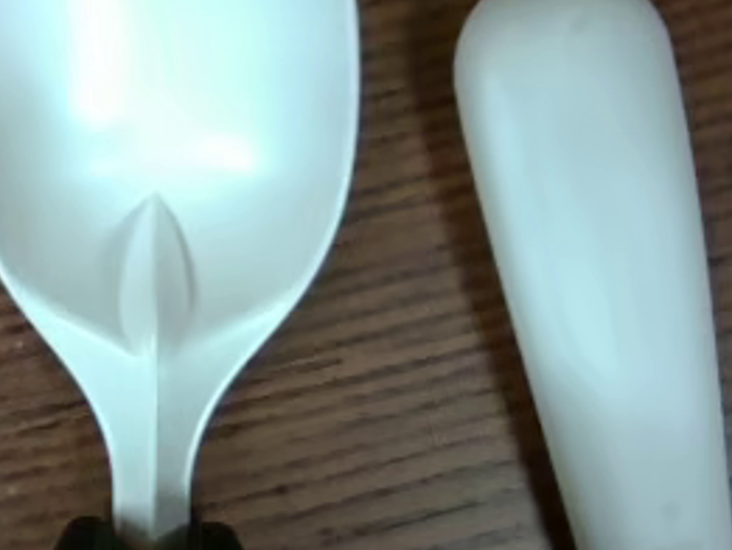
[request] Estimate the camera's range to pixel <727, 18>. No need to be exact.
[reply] approx. 11 centimeters
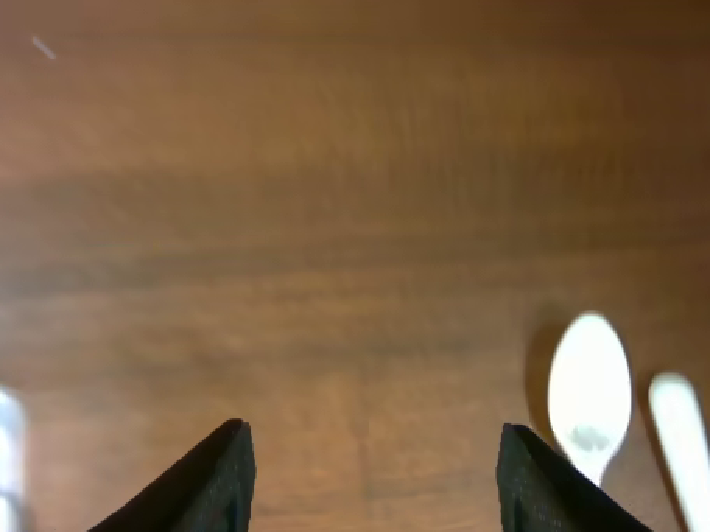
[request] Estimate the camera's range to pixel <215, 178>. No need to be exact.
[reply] approx. 24 centimeters
